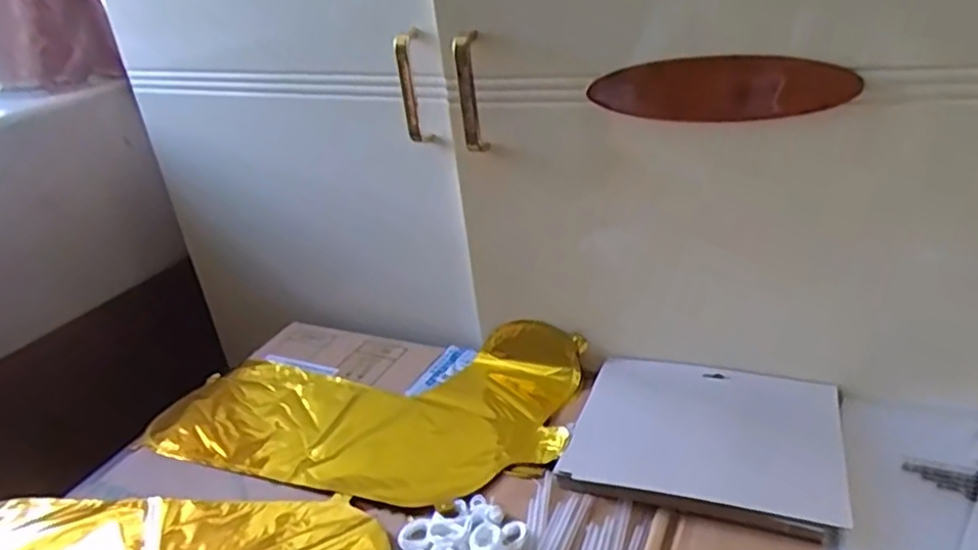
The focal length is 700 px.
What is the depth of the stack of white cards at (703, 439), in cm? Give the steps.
Edges: (555, 465), (852, 527)
True size ≈ 24.7 cm
Apparent size = √((852 - 555)² + (527 - 465)²) = 303 px
Depth = focal length · true size / apparent size = 700 · 24.7 / 303 = 57.1 cm
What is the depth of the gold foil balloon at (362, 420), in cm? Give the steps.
Edges: (144, 445), (582, 378)
True size ≈ 42.3 cm
Apparent size = √((582 - 144)² + (445 - 378)²) = 443 px
Depth = focal length · true size / apparent size = 700 · 42.3 / 443 = 66.8 cm
